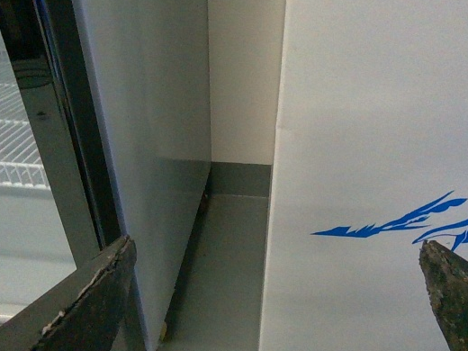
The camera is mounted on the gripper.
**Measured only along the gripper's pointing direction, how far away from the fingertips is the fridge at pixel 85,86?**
7.8 in.

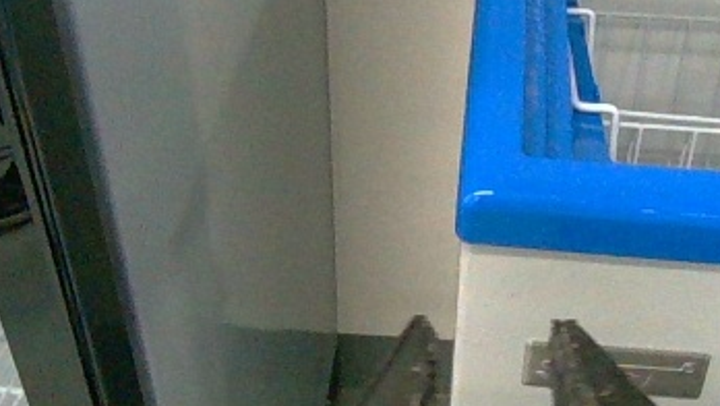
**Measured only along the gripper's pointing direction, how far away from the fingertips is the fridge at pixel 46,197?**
7.4 in.

